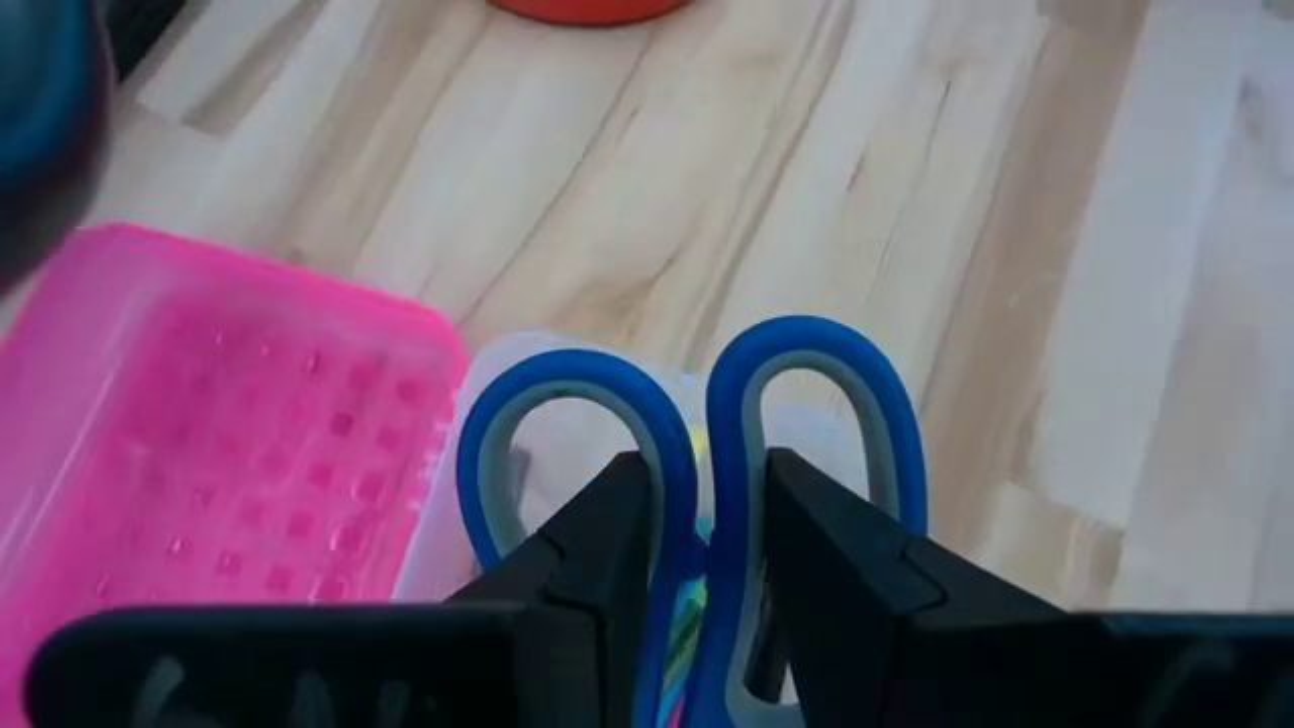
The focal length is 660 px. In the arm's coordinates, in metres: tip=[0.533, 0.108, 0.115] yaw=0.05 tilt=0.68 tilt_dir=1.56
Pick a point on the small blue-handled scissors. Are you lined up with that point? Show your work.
Small blue-handled scissors: pixel (674, 462)
Spot straight below the gripper: (711, 484)
Offset right in the image: about -0.007 m
Offset up in the image: about 0.002 m
Image right, in the arm's axes = (cos(yaw), sin(yaw)) = (cos(0.05), sin(0.05)) = (0.999, 0.050)
Image up, in the arm's axes = (-sin(yaw), cos(yaw)) = (-0.050, 0.999)
Move = offset right * image right + offset up * image up = -0.007 * (0.999, 0.050) + 0.002 * (-0.050, 0.999) = (-0.007, 0.002) m
Goal = tip + move = (0.533, 0.108) + (-0.007, 0.002) = (0.526, 0.110) m
Length of the move = sqrt((-0.007)^2 + 0.002^2) = 0.007 m
Lined up (within 0.02 m)? 0.007 < 0.02, so yes
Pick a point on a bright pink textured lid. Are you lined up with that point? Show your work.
Bright pink textured lid: pixel (191, 468)
Spot straight below the gripper: (711, 484)
Offset right in the image: about -0.157 m
Offset up in the image: about 0.022 m
Image right, in the arm's axes = (cos(yaw), sin(yaw)) = (cos(0.05), sin(0.05)) = (0.999, 0.050)
Image up, in the arm's axes = (-sin(yaw), cos(yaw)) = (-0.050, 0.999)
Move = offset right * image right + offset up * image up = -0.157 * (0.999, 0.050) + 0.022 * (-0.050, 0.999) = (-0.158, 0.014) m
Goal = tip + move = (0.533, 0.108) + (-0.158, 0.014) = (0.375, 0.122) m
Length of the move = sqrt((-0.158)^2 + 0.014^2) = 0.159 m
Lined up (within 0.02 m)? 0.159 >= 0.02, so no
